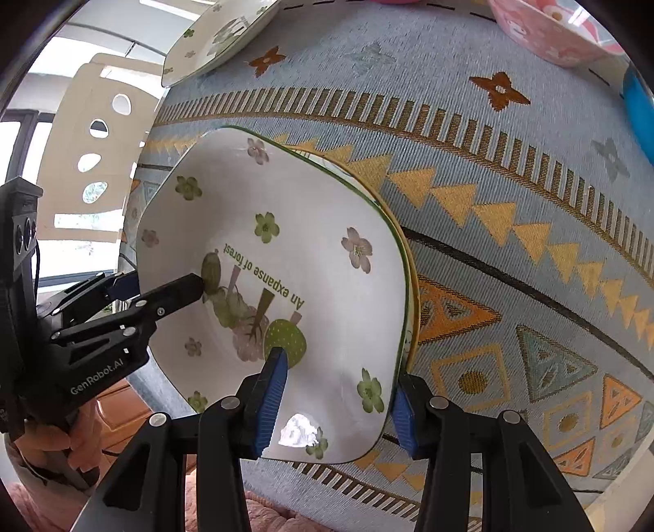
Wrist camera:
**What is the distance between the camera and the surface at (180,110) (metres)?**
0.220 metres.

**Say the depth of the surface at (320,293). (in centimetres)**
14.8 centimetres.

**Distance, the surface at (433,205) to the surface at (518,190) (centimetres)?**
6.2 centimetres.

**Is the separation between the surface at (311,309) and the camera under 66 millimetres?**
No.

